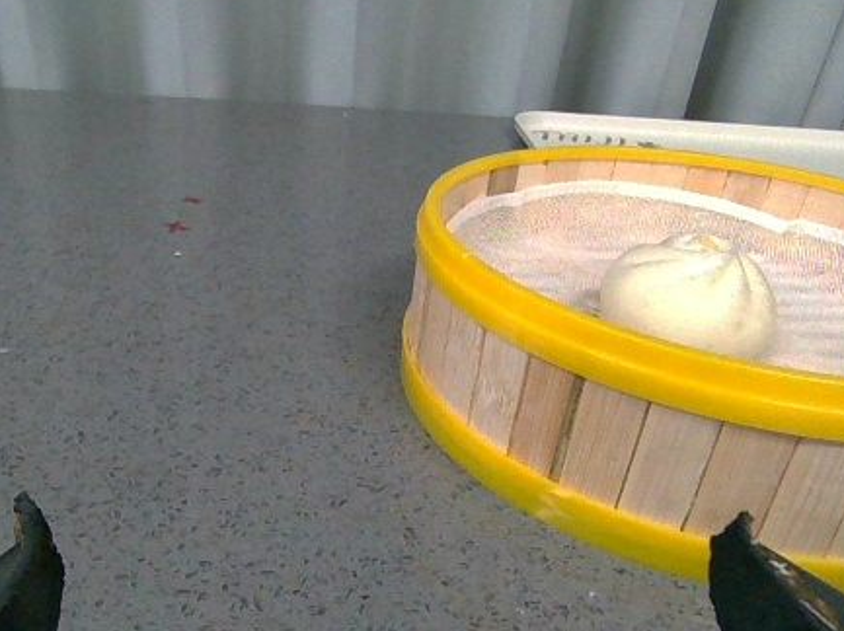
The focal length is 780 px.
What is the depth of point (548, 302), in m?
0.214
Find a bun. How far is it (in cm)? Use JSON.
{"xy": [689, 295], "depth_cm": 25.3}
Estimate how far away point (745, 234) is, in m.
0.362
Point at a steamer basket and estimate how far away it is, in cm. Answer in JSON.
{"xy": [603, 433], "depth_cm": 21.1}
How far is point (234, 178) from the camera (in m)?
0.516
